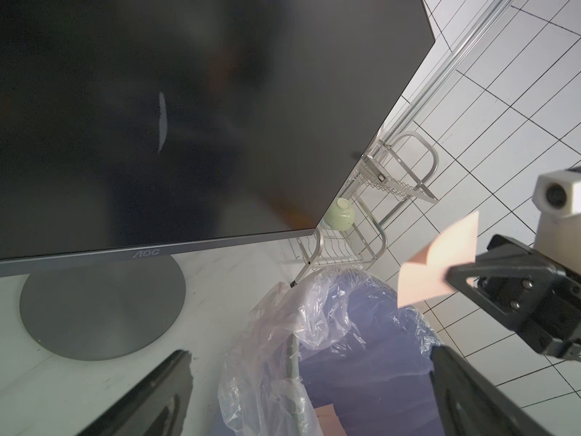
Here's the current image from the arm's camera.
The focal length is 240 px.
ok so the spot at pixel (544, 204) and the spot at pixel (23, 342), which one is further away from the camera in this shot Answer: The spot at pixel (23, 342) sits farther back.
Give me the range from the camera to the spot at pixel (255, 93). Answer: I'd estimate 227mm.
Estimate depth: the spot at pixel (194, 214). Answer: Roughly 274mm from the viewpoint.
